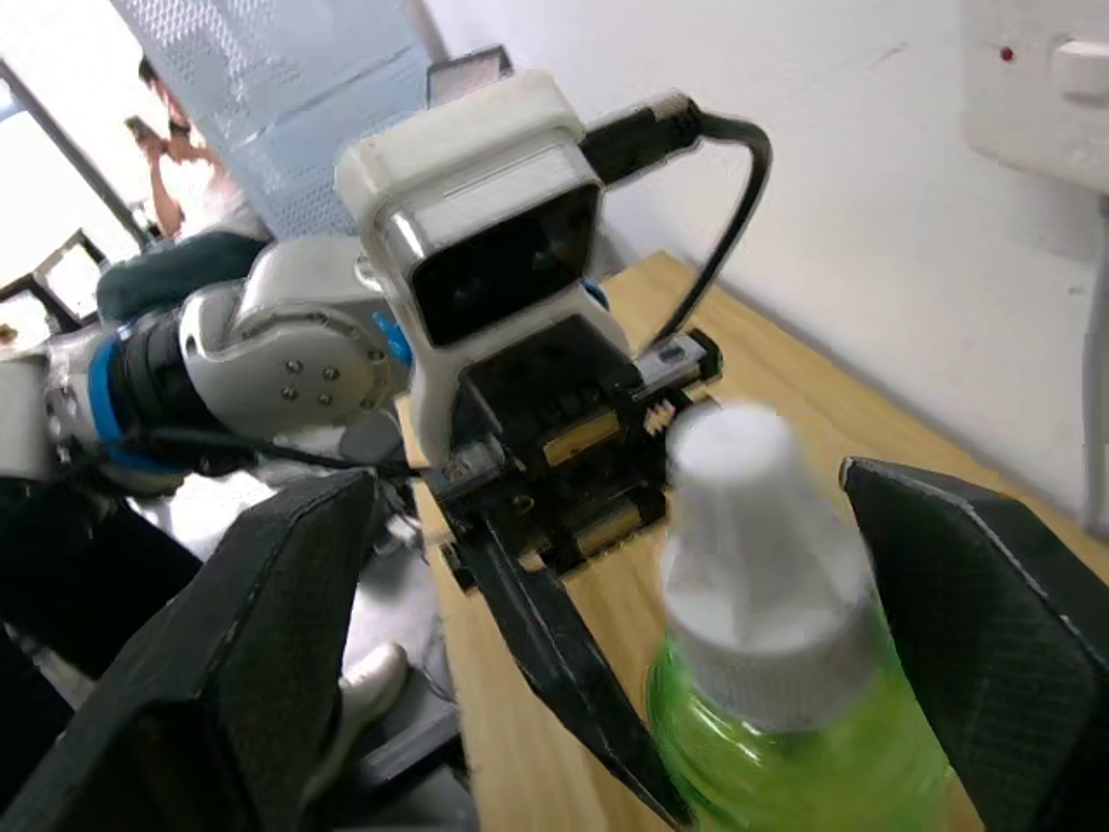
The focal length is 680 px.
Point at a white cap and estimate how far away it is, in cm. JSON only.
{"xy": [768, 585], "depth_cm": 8.2}
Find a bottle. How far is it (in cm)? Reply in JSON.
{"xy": [791, 727], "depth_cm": 9.1}
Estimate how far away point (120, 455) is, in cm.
25.2
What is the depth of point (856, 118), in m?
0.335
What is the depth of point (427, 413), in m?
0.182
